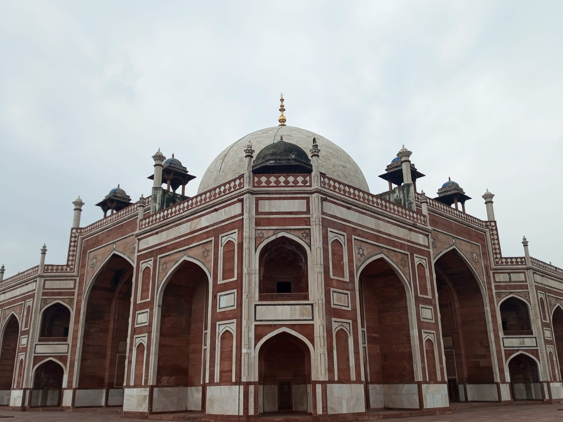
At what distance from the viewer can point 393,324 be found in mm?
18854

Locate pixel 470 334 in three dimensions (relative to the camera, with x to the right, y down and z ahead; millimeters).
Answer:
(9090, 5946, 24480)

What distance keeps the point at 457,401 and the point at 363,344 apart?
8.57m

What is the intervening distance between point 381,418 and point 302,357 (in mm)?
3088

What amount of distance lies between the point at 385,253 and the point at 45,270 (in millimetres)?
18460

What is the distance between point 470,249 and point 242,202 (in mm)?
13637

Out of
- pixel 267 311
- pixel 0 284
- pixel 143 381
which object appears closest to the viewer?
pixel 267 311

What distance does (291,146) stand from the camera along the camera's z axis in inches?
855

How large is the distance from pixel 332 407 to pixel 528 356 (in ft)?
47.5

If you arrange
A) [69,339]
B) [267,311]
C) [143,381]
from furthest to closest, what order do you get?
1. [69,339]
2. [143,381]
3. [267,311]

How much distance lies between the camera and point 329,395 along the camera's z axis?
47.6ft

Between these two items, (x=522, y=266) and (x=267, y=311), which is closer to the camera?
(x=267, y=311)

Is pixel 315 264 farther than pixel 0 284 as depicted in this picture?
No

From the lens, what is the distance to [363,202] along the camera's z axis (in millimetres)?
18176

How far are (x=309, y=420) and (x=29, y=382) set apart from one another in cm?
1730

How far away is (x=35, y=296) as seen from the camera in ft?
87.1

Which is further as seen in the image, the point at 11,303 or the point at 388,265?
the point at 11,303

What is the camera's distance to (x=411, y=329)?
18229 millimetres

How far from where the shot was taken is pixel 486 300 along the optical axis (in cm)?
2452

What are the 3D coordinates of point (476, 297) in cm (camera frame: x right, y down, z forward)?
(945, 422, 2475)

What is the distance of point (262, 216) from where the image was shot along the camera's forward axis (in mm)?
16405

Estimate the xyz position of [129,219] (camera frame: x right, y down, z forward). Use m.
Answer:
(-7.14, 0.42, 23.88)

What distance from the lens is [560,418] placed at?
567 inches
